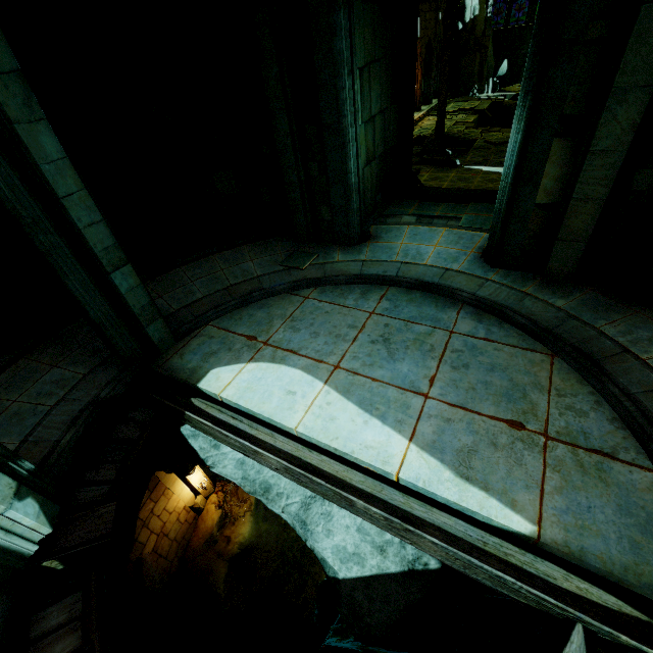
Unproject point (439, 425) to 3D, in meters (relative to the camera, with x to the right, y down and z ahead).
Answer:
(1.64, 1.45, 4.75)

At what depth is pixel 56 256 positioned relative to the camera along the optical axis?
4902 mm

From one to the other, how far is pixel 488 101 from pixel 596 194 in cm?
2948

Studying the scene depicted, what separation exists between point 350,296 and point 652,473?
17.8 ft

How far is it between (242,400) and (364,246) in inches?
212

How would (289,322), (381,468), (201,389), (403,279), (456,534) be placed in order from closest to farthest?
(456,534) → (381,468) → (201,389) → (289,322) → (403,279)

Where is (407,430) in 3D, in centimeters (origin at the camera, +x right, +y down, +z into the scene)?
(118, 151, 476)

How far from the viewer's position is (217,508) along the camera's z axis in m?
13.1

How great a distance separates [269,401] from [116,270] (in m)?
3.36

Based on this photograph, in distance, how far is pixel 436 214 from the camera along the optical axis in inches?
388

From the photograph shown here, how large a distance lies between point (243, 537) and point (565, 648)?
1225 centimetres

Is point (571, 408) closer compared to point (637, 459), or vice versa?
point (637, 459)

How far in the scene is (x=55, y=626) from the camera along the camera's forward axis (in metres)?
3.93

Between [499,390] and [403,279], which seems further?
[403,279]

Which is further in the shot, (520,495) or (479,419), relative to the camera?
(479,419)

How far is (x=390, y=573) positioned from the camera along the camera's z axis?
501 cm

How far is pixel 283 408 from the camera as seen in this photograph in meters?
5.31

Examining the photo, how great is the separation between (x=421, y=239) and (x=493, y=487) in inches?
254

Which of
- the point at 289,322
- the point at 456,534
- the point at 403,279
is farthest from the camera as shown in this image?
the point at 403,279

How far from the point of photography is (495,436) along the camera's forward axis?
14.9ft

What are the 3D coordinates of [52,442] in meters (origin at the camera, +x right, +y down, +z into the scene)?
(-4.45, 1.88, 5.30)

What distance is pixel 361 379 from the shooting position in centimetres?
557

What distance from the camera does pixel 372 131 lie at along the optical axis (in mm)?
8773
